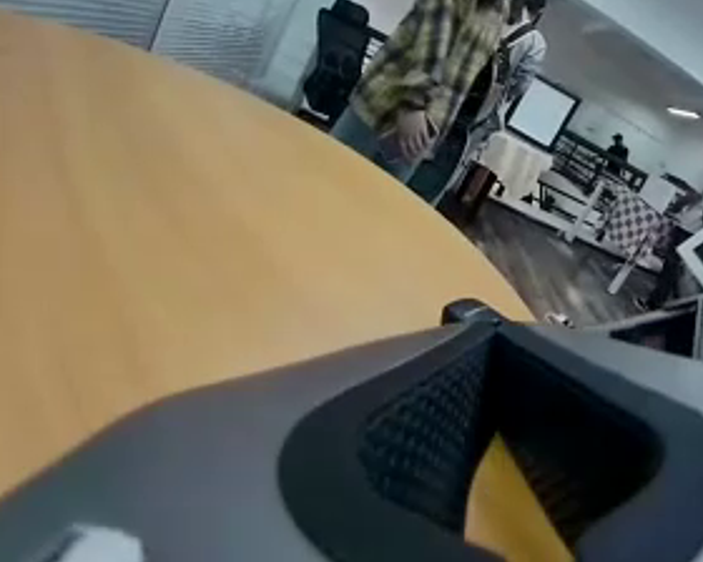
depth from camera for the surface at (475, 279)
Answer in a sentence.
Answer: The scene depth at the surface at (475, 279) is 480 millimetres.
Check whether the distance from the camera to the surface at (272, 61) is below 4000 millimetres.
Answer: Yes
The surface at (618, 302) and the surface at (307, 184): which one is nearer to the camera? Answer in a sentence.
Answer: Comparing how far the surface at (618, 302) and the surface at (307, 184) are from the camera, the nearer is the surface at (307, 184).
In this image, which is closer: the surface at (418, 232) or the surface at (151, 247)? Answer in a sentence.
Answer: Of the surface at (418, 232) and the surface at (151, 247), the one in front from the camera's view is the surface at (151, 247).
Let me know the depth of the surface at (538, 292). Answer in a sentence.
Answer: From where the picture was taken, the surface at (538, 292) is about 2175 millimetres away.
